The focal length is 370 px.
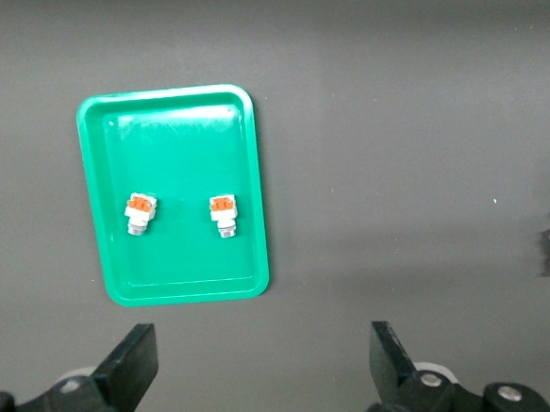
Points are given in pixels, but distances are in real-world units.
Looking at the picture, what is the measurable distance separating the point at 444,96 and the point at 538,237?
0.279 metres

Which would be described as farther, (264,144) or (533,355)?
(533,355)

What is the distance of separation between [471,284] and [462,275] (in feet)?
0.071

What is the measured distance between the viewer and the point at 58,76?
570mm

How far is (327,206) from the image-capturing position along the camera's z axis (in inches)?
23.07

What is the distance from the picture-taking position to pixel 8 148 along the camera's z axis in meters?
0.592

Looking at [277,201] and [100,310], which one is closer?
[277,201]

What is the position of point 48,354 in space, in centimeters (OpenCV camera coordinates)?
(-39.9, 26.1, 65.1)

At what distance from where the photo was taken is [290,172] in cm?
57.9

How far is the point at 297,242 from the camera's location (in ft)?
1.963

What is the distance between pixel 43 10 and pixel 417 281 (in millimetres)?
717

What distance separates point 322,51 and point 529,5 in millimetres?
311

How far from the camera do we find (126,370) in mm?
125

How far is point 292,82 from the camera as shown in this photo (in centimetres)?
55.6

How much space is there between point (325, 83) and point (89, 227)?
0.445 m

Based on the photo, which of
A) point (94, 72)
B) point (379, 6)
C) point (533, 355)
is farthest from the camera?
point (533, 355)

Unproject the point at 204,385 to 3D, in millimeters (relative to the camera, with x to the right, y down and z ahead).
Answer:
(-126, 319, 650)

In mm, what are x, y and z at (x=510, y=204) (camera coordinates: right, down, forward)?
(380, -3, 572)

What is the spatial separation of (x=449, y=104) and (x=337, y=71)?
0.180 meters

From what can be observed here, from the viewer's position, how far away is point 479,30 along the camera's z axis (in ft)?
1.744

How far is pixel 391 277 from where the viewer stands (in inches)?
23.67

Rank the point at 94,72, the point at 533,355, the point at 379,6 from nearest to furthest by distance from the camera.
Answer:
the point at 379,6 → the point at 94,72 → the point at 533,355
